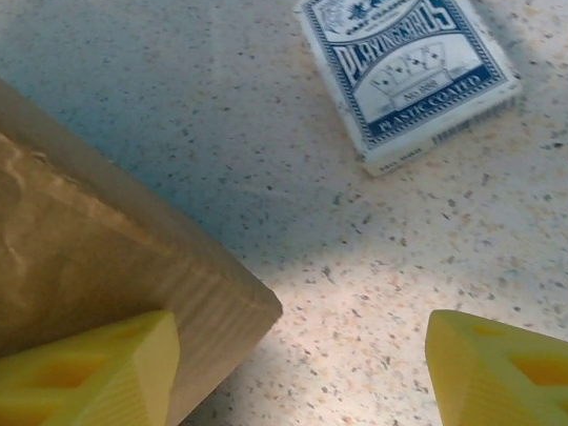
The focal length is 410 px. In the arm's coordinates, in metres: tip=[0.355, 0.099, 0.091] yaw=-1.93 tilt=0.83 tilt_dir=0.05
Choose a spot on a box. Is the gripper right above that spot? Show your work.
Box: at (413, 68)
Going straight down, the gripper lands at: (379, 315)
Error right in the image ≈ 0.024 m
Error up in the image ≈ 0.093 m
Image right, in the arm's axes = (cos(yaw), sin(yaw)) = (cos(-1.93), sin(-1.93)) = (-0.352, -0.936)
Image up, in the arm's axes = (-sin(yaw), cos(yaw)) = (0.936, -0.352)
Move = error right × image right + error up × image up = 0.024 × (-0.352, -0.936) + 0.093 × (0.936, -0.352) = (0.079, -0.055) m
Target = tip + move = (0.355, 0.099) + (0.079, -0.055) = (0.434, 0.044) m
Length of the move = √(0.079² + (-0.055)²) = 0.096 m
Lined up (within 0.02 m)? 0.096 ≥ 0.02, so no
